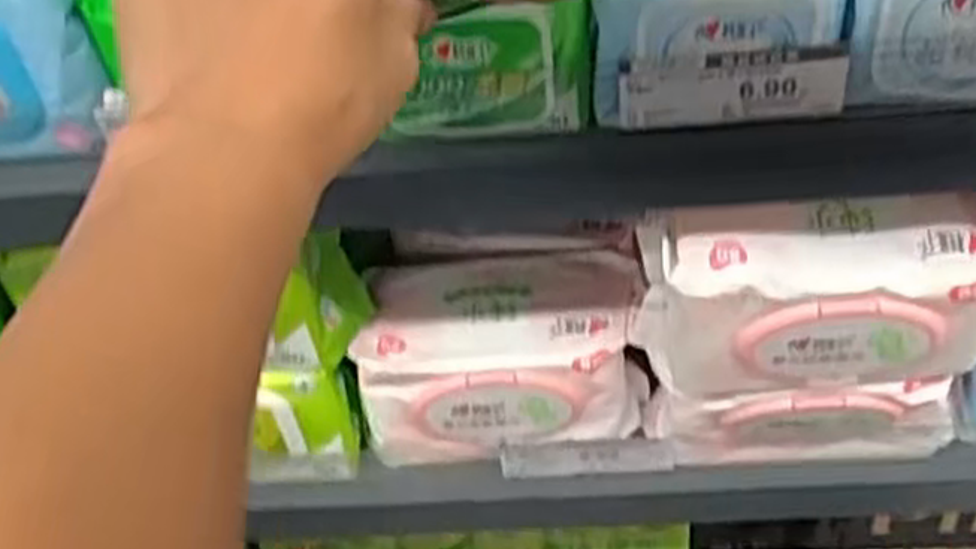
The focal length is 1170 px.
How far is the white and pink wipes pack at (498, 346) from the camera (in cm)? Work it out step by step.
Opposite edges: (355, 379), (644, 379)
True size ≈ 18.4 cm
Size in the image = 644 - 355 = 289 px
Distance from the camera = focal length * true size / size in the image = 1170 * 18.4 / 289 = 74.5 cm
